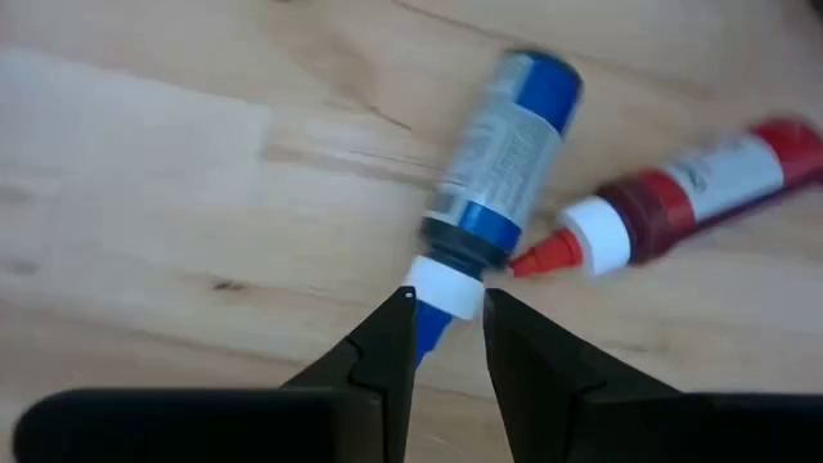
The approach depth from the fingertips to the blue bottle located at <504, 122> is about 5.3 cm.
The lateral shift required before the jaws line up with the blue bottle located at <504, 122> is 2.1 cm to the right.
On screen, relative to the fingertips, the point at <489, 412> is lower.
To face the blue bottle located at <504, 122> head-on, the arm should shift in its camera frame up.
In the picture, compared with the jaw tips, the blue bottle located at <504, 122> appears higher.
